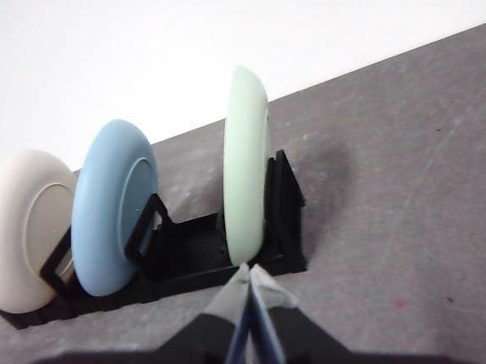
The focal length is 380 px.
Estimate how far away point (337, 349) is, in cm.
8.1
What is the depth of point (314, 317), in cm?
34.3
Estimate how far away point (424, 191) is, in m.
0.407
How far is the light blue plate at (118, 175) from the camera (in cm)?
40.0
